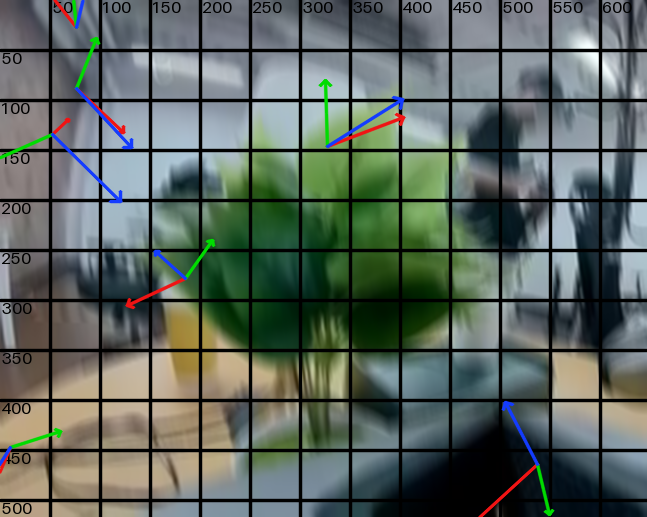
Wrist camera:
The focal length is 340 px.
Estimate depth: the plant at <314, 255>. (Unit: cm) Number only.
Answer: 17.4
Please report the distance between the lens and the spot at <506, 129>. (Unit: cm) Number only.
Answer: 122.3
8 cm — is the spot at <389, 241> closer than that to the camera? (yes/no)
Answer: No.
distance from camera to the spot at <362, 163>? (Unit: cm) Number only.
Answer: 15.3
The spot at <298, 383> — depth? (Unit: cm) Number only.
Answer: 38.8
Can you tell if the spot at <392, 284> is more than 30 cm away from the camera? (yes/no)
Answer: No.
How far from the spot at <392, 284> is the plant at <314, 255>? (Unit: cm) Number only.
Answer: 4.0
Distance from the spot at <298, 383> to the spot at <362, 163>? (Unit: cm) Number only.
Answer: 29.7
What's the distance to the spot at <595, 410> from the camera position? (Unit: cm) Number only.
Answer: 37.1
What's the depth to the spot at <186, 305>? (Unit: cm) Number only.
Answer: 48.7
